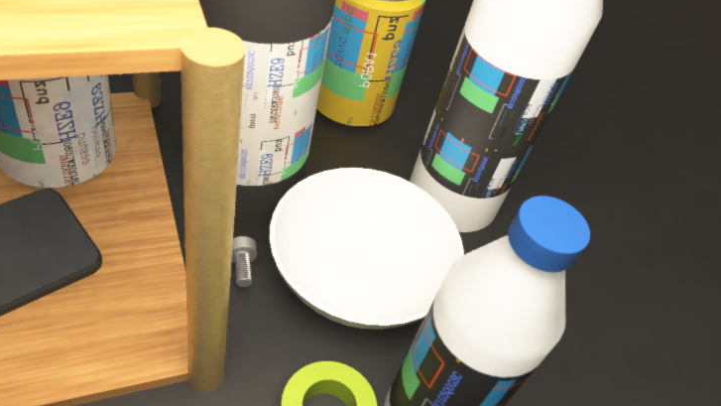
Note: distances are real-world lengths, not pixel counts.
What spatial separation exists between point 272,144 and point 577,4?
201 millimetres

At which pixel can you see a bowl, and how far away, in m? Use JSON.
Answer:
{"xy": [363, 246], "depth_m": 0.469}

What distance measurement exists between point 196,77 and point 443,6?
1.851 ft

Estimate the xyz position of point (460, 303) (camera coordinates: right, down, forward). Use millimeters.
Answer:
(45, 45, 286)

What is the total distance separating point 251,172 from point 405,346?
15.5cm

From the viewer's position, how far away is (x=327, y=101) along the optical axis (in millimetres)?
543

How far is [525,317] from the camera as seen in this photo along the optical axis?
27.3cm

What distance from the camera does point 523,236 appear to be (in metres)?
0.256

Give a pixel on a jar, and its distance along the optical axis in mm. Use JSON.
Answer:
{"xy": [371, 40], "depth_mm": 489}

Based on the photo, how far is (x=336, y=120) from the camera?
0.551 m

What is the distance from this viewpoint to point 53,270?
0.394 m

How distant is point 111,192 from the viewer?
45.3 cm

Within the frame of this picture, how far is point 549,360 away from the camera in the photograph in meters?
0.439

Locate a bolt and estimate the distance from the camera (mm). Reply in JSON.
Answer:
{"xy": [243, 259], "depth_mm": 430}

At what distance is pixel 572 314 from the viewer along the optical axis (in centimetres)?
46.9

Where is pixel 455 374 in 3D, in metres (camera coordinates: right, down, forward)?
(0.045, 0.082, 0.305)
